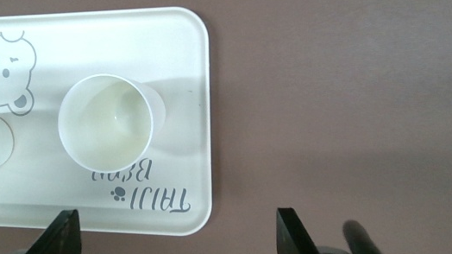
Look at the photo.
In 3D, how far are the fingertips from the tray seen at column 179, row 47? Close to 191 mm.
